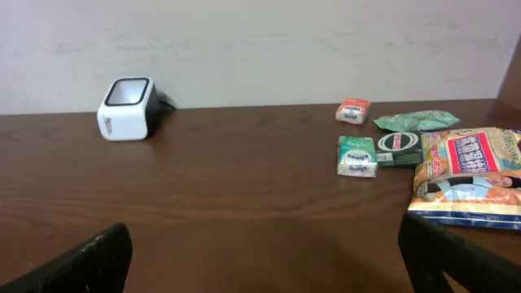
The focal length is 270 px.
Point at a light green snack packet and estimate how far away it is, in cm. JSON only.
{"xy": [424, 120], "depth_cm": 48.0}
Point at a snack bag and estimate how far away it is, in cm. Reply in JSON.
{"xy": [353, 109], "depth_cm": 51.8}
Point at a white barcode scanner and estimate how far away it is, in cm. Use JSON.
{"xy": [129, 108], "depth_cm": 46.9}
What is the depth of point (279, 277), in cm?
25.5
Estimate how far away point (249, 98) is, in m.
0.609
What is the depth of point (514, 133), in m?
0.359
